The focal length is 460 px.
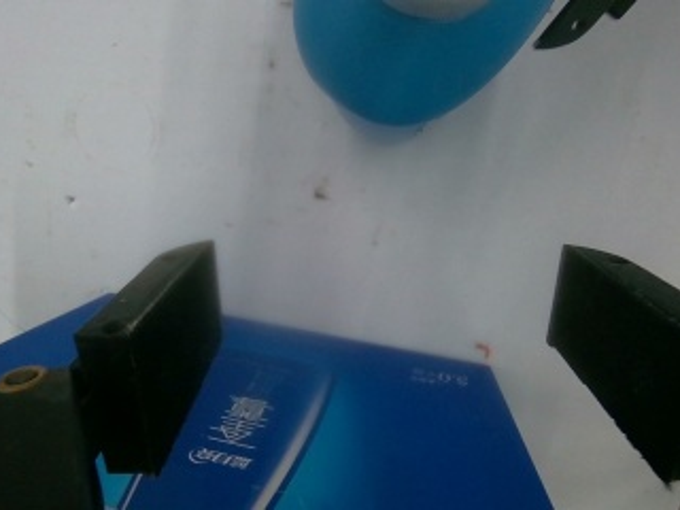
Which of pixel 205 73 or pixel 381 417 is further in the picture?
pixel 205 73

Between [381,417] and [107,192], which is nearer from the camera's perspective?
[381,417]

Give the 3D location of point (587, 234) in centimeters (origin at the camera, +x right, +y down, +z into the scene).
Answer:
(13.9, -1.1, 25.8)

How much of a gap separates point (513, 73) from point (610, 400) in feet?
0.669

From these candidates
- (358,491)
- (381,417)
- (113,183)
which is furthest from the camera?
(113,183)

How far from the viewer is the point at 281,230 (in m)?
0.273

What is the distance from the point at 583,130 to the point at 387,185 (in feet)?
0.355

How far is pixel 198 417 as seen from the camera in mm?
188

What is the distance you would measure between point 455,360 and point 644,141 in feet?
0.521

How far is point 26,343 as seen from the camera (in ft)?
0.717

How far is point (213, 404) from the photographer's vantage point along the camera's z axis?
19.7cm

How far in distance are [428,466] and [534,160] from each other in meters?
0.168

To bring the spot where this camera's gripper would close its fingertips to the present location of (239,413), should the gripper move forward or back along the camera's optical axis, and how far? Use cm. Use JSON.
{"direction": "forward", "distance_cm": 8.1}

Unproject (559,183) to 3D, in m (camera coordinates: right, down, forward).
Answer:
(0.121, -0.039, 0.253)

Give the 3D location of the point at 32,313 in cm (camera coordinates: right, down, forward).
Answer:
(-20.3, 3.9, 30.3)

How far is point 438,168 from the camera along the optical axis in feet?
0.843

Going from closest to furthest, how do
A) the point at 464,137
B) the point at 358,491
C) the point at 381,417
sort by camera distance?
the point at 358,491 → the point at 381,417 → the point at 464,137

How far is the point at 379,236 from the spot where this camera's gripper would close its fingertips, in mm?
157

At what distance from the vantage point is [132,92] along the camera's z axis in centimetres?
26.4

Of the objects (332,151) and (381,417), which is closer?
(381,417)

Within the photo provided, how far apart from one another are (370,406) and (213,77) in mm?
195

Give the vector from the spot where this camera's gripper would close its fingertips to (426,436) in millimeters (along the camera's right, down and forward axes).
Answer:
(28, 71, 86)

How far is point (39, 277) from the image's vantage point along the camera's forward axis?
0.972 ft

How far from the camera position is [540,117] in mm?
246

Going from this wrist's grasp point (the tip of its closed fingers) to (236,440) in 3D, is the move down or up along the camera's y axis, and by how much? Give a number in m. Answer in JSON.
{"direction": "down", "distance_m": 0.064}

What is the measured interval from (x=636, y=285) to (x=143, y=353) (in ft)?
0.272

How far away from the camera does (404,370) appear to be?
0.253 m
